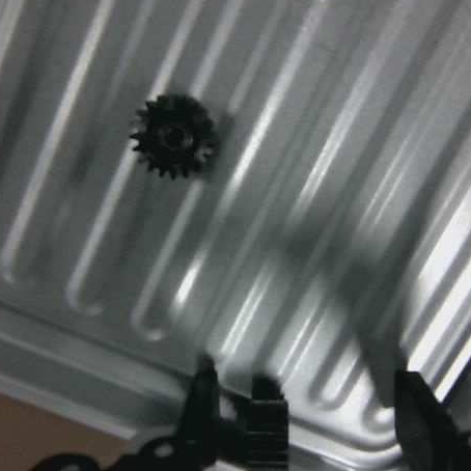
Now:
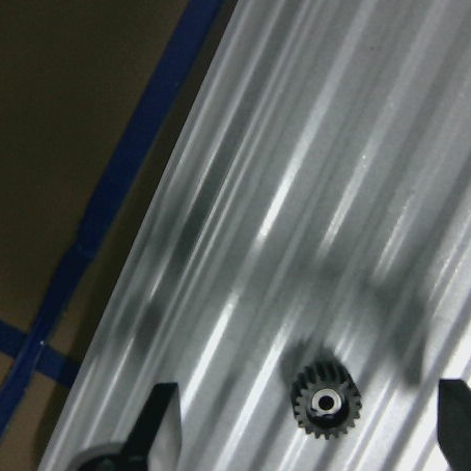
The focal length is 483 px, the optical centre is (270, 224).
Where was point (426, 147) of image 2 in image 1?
out of view
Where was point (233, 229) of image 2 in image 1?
out of view
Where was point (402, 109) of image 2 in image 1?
out of view
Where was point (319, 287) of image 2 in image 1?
[169, 4]
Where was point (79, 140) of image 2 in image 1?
out of view
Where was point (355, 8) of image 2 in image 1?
out of view
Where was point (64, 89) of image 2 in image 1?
out of view
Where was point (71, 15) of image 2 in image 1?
out of view
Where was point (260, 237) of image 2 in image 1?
out of view
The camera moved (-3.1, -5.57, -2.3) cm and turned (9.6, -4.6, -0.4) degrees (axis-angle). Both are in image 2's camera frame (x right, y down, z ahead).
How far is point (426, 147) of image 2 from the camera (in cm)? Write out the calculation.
Match in image 1: out of view, so can't triangulate
Depth by eye ≈ 15.2 cm
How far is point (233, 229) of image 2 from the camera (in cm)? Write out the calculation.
Match in image 1: out of view, so can't triangulate
Depth by eye ≈ 15.5 cm
